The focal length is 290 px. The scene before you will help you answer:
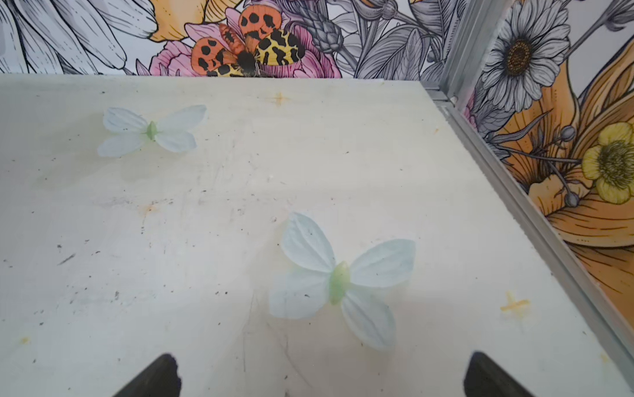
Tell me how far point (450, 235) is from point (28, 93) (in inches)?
18.19

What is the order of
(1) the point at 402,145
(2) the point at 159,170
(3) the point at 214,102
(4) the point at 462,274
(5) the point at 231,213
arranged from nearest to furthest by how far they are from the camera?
(4) the point at 462,274 → (5) the point at 231,213 → (2) the point at 159,170 → (1) the point at 402,145 → (3) the point at 214,102

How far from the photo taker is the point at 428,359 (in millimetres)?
173

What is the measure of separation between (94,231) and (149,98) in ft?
0.60

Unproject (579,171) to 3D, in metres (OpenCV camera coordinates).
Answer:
(0.263, -0.025, 0.288)

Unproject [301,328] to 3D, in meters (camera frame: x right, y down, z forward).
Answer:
(-0.009, 0.076, 0.181)

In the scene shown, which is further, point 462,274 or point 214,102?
point 214,102

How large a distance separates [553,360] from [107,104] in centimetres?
45.2

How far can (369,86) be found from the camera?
0.40 meters

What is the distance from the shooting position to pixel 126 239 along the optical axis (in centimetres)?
21.4

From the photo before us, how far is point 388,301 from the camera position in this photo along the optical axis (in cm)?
19.6

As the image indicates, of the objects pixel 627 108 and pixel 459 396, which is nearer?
pixel 459 396

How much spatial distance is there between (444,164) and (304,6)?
25.7 cm

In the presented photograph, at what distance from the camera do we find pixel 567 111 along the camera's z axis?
0.30 m

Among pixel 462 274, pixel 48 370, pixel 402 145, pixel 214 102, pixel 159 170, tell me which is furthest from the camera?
pixel 214 102

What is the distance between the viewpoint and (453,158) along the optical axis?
30.6 centimetres

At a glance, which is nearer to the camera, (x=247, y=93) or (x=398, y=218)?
(x=398, y=218)

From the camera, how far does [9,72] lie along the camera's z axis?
0.39 m

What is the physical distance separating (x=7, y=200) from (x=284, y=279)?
0.742ft

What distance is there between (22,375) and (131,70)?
0.36 meters

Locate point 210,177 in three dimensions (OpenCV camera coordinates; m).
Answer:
(-0.095, -0.017, 0.262)

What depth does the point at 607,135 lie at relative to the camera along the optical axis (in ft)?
0.87

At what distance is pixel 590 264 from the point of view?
0.920ft
